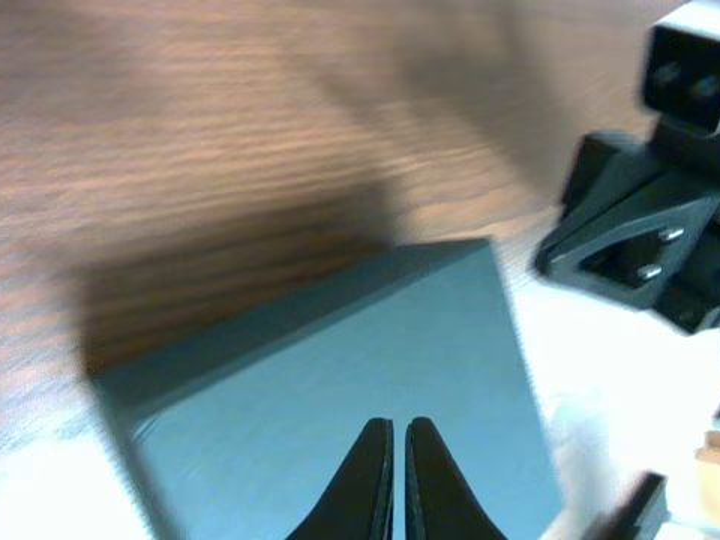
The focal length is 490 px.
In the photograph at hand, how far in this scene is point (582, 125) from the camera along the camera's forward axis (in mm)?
500

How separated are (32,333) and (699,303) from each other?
0.969ft

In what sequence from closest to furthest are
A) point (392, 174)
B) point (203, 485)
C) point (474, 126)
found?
point (203, 485) < point (392, 174) < point (474, 126)

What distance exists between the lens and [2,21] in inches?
8.24

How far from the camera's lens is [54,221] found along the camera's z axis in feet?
0.724

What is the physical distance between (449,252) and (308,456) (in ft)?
0.420

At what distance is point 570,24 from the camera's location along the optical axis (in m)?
0.485

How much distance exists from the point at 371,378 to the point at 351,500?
0.160 m

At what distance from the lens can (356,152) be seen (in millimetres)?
320

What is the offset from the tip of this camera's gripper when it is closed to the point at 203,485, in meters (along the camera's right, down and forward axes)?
(-0.061, 0.042, 0.081)

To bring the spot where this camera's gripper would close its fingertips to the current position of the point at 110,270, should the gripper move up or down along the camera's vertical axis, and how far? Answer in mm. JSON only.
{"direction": "up", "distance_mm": 33}

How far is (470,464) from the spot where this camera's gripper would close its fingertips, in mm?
190

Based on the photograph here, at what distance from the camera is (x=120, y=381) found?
208 millimetres

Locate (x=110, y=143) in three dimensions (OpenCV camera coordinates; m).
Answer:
(-0.115, -0.059, 0.233)

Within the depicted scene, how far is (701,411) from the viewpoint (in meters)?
0.732

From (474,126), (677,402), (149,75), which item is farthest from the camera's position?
(677,402)

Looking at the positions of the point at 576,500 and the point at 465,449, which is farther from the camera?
the point at 576,500

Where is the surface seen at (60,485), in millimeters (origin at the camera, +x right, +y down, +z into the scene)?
(-131, 95, 222)

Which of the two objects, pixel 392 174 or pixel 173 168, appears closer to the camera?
pixel 173 168

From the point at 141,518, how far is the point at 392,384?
13.7 cm

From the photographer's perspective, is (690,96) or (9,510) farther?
(9,510)

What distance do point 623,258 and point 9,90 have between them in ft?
0.907

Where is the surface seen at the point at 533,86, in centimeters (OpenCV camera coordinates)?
(16.2, -17.2, 44.3)

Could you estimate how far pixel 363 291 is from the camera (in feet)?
0.774

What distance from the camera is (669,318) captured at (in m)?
0.223

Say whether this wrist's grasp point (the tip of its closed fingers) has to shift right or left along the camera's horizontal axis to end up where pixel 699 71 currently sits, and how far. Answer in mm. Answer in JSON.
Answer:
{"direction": "right", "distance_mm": 130}
